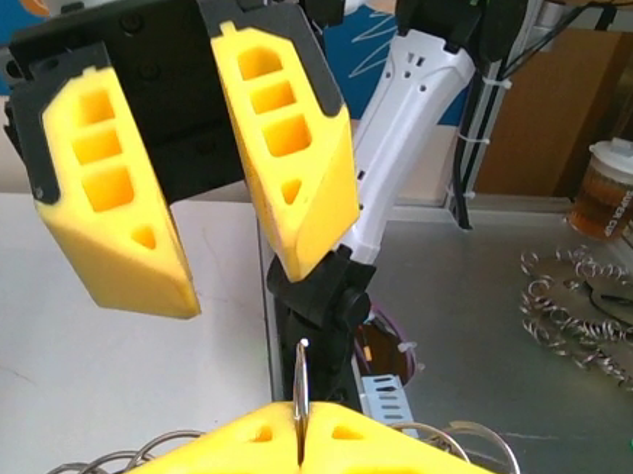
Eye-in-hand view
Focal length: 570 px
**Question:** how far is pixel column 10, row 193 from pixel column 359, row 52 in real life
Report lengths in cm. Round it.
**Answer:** Looks like 51 centimetres.

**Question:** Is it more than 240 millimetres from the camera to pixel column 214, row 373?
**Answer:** yes

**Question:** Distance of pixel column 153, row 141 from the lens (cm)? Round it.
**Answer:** Roughly 18 centimetres from the viewpoint.

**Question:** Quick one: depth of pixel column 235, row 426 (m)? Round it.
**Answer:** Depth: 0.08 metres.

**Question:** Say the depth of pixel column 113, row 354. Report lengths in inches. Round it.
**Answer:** 22 inches, roughly.

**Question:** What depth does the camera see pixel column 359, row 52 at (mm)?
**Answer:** The camera is 721 millimetres from pixel column 359, row 52.

